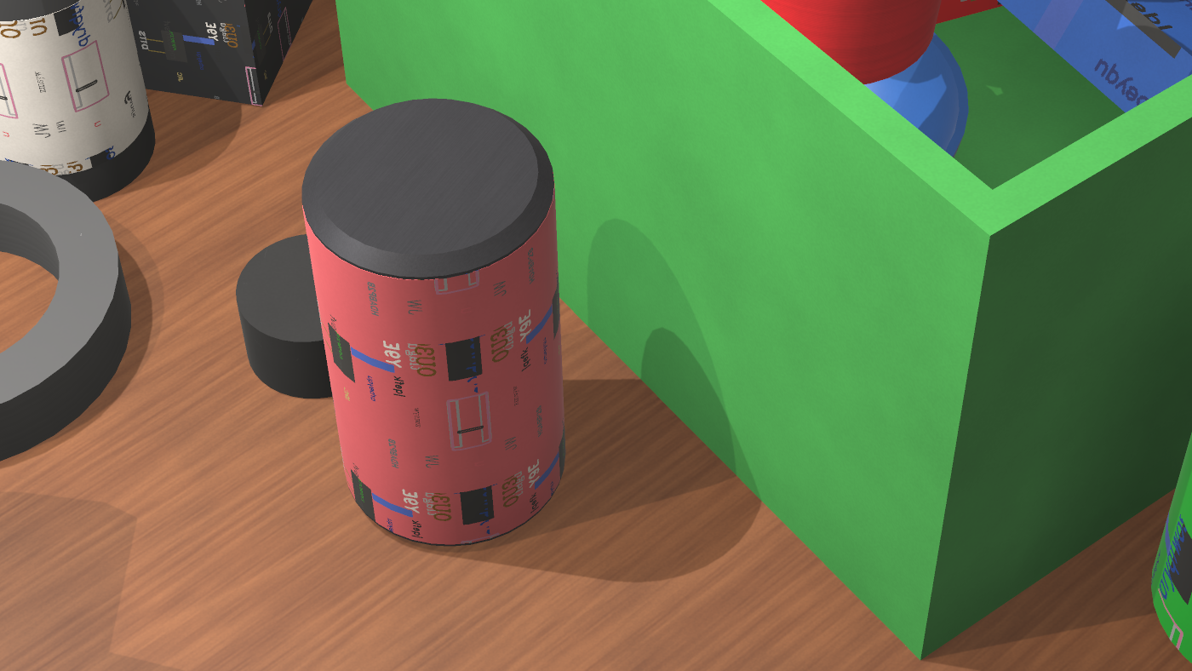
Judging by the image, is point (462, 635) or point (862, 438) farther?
point (462, 635)

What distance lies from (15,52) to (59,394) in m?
0.110

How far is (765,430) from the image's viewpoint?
0.647 m

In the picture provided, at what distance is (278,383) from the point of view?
2.289ft

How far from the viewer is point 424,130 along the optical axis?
0.601 meters

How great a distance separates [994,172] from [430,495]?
0.776ft

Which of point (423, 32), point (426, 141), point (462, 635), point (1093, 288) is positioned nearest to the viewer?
point (1093, 288)

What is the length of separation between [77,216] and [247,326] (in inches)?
2.97

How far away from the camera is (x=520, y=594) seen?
650 mm

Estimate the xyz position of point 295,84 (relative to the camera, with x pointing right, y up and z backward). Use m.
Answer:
(-0.105, 0.088, -0.795)

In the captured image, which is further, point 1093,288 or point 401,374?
point 401,374

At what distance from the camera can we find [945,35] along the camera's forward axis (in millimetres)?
803

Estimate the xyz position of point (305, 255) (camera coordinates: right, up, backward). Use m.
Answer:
(-0.090, 0.025, -0.703)

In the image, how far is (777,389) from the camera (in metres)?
0.628

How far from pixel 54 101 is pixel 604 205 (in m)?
0.187

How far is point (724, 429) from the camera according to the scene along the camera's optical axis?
2.196ft

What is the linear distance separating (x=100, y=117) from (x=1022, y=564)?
0.327m

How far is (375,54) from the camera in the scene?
2.493 ft

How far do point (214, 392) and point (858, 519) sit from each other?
208mm

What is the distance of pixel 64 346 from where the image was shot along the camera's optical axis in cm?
68.3

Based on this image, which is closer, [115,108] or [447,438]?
[447,438]

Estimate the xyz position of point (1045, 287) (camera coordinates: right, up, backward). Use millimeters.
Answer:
(106, 11, -538)

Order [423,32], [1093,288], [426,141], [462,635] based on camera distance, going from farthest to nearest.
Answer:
1. [423,32]
2. [462,635]
3. [426,141]
4. [1093,288]
